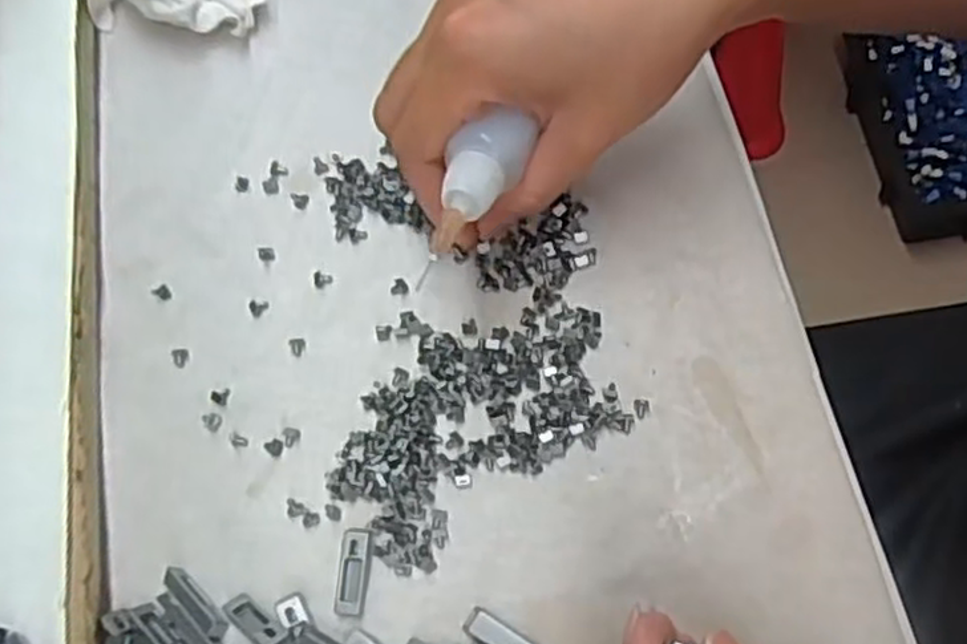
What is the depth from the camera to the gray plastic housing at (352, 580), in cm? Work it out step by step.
Edges: (360, 529), (348, 620)
Real size across the line of sight ≈ 2.7 cm
Size in pixels = √((360 - 348)² + (620 - 529)²) = 92 px
Focal length ≈ 890 px
Depth = focal length × real size / size in pixels = 890 × 2.7 / 92 = 26.1 cm
